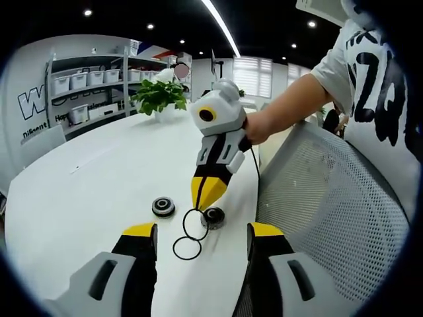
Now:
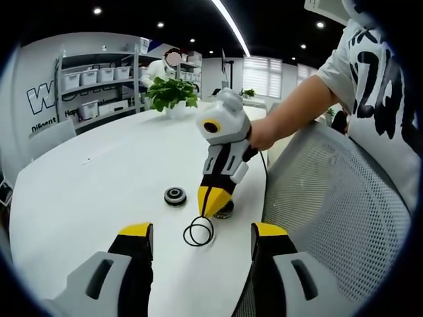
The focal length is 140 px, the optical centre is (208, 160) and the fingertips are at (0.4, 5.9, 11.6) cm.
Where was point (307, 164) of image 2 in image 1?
[300, 165]
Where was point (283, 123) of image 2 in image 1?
[277, 118]
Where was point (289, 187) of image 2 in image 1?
[282, 188]
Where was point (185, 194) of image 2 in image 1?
[173, 204]
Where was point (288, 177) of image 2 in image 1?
[281, 178]
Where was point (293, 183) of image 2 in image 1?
[287, 184]
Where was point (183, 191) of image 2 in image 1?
[171, 202]
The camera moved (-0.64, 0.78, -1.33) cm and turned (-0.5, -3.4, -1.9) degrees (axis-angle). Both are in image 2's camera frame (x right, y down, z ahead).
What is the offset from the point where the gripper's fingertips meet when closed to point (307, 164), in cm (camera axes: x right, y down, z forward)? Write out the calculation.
Match in image 1: (300, 165)
Lens distortion: too large to triangulate
Depth by eye ≈ 23.7 cm
Right of the camera ≈ 20.4 cm
Down from the camera ≈ 0.9 cm
From the fingertips = (right, down, depth) - fingertips = (20.4, 0.9, 23.7) - (0.4, 5.9, 11.6) = (20.0, -5.0, 12.1) cm
Between the fingers? no
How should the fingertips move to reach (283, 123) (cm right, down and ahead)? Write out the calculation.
Match in image 1: (277, 118)
Lens distortion: too large to triangulate
Depth by eye ≈ 25.4 cm
Right of the camera ≈ 15.6 cm
Down from the camera ≈ -7.6 cm
From the fingertips = (right, down, depth) - fingertips = (15.6, -7.6, 25.4) - (0.4, 5.9, 11.6) = (15.2, -13.5, 13.8) cm
Between the fingers? no
